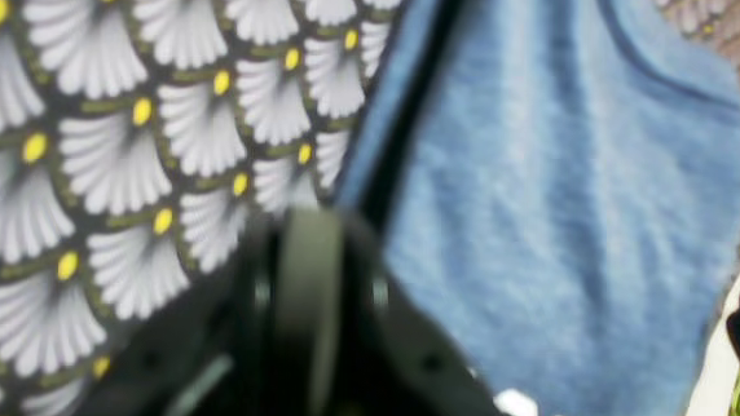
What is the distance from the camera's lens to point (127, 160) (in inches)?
6.38

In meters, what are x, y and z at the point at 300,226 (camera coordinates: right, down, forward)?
(-0.010, 0.003, 0.104)

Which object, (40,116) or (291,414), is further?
(40,116)

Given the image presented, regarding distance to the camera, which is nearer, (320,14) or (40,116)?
(40,116)

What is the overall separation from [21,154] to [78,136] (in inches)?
0.55

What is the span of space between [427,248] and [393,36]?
0.071 metres

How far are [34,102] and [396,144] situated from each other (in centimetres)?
12.5

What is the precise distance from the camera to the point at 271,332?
9.5 cm

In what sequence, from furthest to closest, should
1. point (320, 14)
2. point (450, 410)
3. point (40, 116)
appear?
point (320, 14), point (40, 116), point (450, 410)

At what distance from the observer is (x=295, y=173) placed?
0.211 metres

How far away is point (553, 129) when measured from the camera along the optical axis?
265 mm

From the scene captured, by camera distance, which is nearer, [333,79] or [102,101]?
[102,101]

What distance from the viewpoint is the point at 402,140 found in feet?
0.794

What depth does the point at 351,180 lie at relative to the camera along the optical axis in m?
0.229

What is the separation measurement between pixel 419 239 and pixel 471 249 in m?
0.020

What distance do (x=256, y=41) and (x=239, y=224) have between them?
0.049 meters

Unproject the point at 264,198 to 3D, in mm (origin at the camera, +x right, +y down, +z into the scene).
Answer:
(-31, -2, 201)

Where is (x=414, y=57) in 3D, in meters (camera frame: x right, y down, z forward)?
(0.014, -0.049, 0.245)

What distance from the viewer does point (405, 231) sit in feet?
0.765

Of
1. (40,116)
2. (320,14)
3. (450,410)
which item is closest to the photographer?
(450,410)

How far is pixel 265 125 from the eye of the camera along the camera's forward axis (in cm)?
20.0

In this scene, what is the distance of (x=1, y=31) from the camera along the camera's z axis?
0.449 ft
